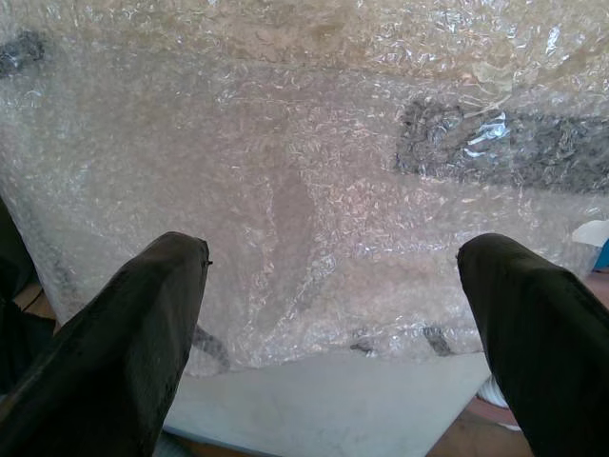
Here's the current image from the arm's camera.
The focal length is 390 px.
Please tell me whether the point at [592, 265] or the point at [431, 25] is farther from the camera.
the point at [592, 265]
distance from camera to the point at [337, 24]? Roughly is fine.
19 cm
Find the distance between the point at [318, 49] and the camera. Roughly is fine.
20 cm
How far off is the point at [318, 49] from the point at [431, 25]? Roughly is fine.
6 cm
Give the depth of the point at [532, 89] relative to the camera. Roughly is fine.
19 cm
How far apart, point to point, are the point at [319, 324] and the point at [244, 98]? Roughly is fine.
18 cm
